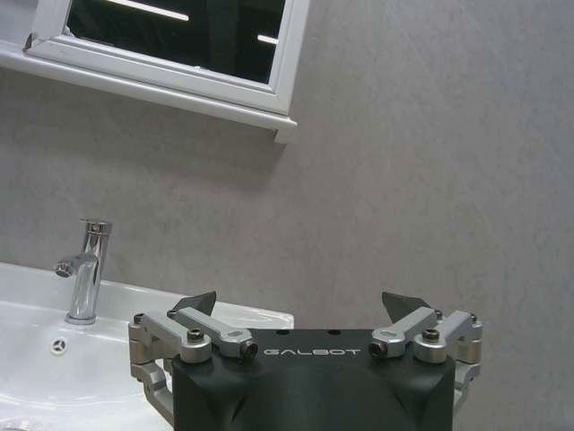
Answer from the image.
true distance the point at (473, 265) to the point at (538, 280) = 6.7 inches
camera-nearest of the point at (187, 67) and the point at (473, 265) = The point at (187, 67)
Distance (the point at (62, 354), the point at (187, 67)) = 21.4 inches
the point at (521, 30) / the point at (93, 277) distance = 44.0 inches
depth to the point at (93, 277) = 25.0 inches
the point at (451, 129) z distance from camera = 32.4 inches
